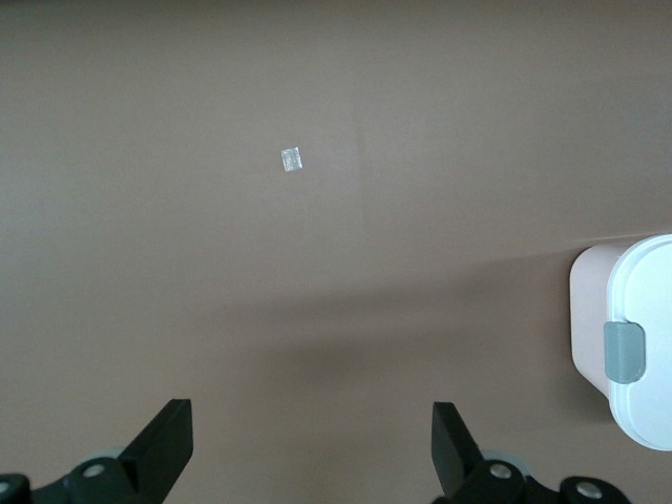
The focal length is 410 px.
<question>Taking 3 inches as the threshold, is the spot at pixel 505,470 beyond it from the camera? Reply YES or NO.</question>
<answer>YES</answer>
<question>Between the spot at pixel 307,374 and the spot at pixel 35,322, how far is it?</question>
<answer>They're about 15.9 inches apart.</answer>
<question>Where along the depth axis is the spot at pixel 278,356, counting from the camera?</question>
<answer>The camera is 23.1 inches from the spot at pixel 278,356.</answer>
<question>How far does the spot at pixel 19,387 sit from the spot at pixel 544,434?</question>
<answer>Close to 30.7 inches.</answer>
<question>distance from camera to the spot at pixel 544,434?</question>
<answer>23.3 inches from the camera.</answer>
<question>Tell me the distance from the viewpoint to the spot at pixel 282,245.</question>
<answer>Close to 22.3 inches.</answer>
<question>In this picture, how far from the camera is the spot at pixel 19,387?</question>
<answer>Approximately 23.7 inches.</answer>
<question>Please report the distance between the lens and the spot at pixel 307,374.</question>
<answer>Estimated at 23.2 inches.</answer>
